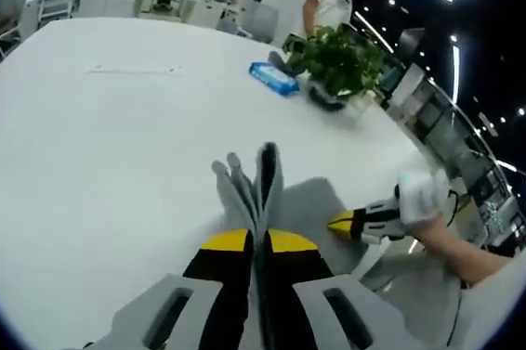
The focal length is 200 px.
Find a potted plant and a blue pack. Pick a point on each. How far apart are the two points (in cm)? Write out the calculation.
Potted plant: at (344, 68), depth: about 56.8 cm
Blue pack: at (266, 72), depth: about 62.2 cm
Difference in the image plane: about 26.0 cm
Depth difference = 62.2 - 56.8 = 5.4 cm
Distance = sqrt(difference in the image plane^2 + depth difference^2) = sqrt(26.0^2 + 5.4^2) = 26.6 cm
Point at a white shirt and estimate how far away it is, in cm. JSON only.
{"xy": [334, 10], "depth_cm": 120.2}
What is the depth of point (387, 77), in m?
1.522
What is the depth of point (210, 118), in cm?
38.8
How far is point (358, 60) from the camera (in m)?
0.532
